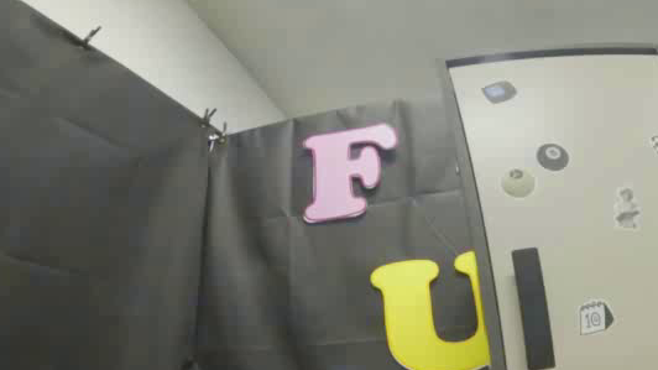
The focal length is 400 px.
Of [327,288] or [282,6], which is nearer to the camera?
[327,288]

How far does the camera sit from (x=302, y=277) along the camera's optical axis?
1091mm

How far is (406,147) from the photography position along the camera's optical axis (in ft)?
3.951

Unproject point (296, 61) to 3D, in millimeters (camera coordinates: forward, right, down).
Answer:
(2737, -263, -1018)

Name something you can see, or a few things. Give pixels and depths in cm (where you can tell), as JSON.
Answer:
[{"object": "black vertical handle", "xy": [533, 307], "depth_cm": 31.8}, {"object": "cabinet", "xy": [627, 281]}]

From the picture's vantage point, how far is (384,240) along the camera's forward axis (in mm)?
1058

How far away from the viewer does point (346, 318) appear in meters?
0.977

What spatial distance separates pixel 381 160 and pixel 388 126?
149mm

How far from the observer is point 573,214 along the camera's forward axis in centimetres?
36.2

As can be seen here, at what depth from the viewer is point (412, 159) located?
1.173 metres

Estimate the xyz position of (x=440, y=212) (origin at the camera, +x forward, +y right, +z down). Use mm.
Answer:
(1044, 304, 80)

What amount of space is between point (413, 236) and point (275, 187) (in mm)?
511

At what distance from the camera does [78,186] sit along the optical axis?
3.041ft

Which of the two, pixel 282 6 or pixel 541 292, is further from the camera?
pixel 282 6

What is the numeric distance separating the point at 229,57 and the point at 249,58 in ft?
0.550

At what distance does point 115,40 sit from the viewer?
185.3cm

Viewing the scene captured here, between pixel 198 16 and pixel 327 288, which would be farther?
pixel 198 16

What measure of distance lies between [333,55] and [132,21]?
1390mm
